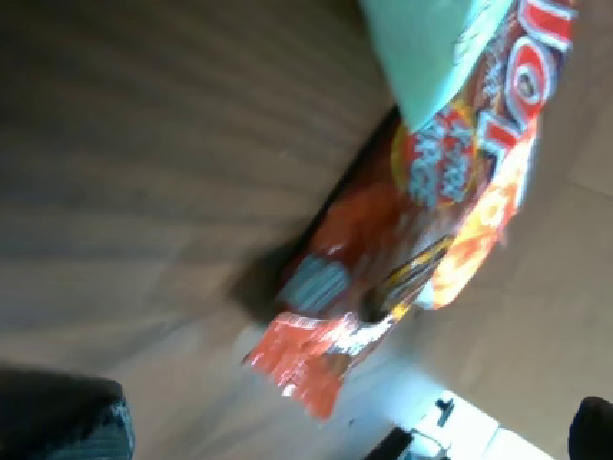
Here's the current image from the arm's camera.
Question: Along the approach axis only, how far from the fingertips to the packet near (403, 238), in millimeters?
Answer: 43 millimeters.

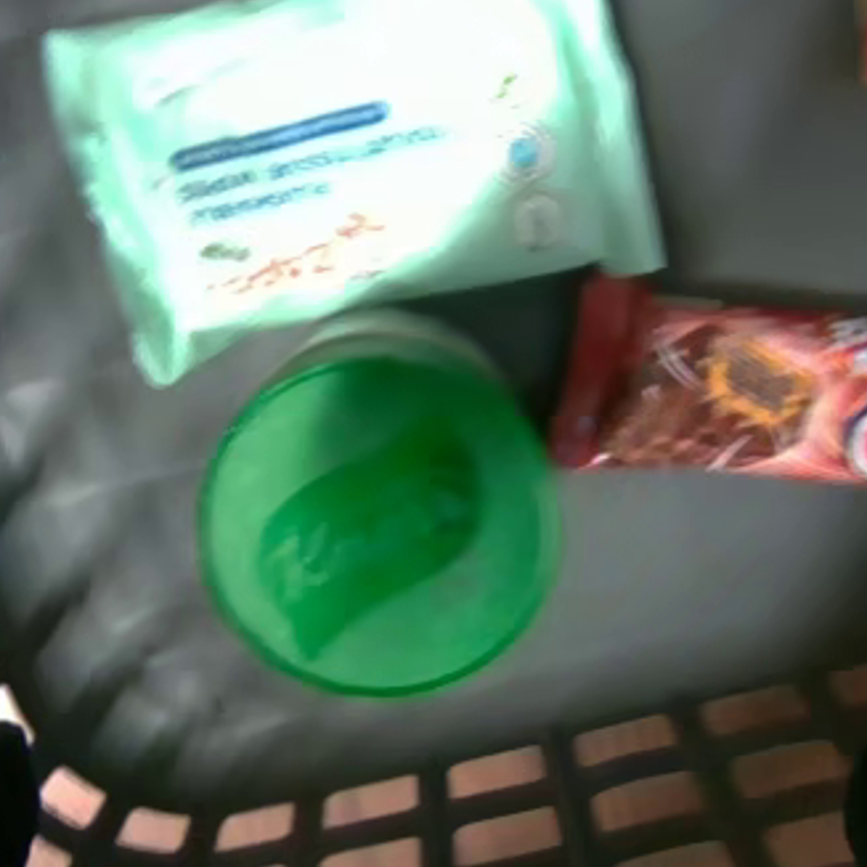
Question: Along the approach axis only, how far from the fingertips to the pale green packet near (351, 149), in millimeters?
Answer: 134 millimeters.

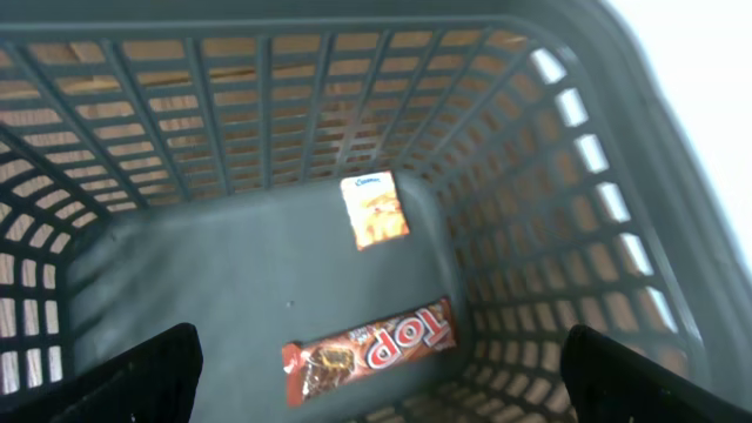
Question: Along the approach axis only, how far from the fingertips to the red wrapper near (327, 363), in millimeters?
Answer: 183 millimeters.

